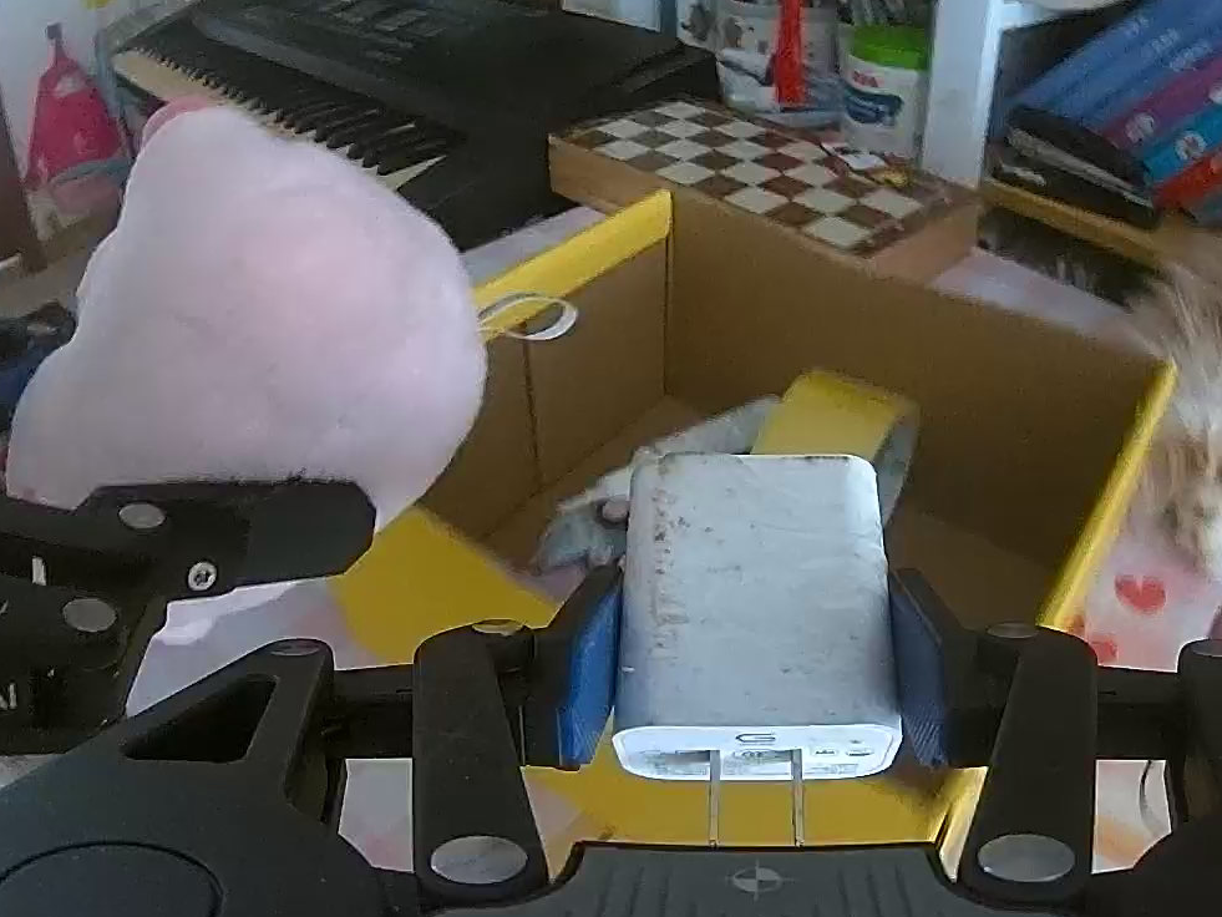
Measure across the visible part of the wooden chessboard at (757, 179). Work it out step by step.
Actual size ~ 30.3 cm
Endpoints: (563, 134), (975, 230)
Size in pixels = sqrt((975 - 563)**2 + (230 - 134)**2) = 423 px
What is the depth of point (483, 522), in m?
0.385
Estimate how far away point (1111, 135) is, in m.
0.623
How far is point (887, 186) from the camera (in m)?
0.602
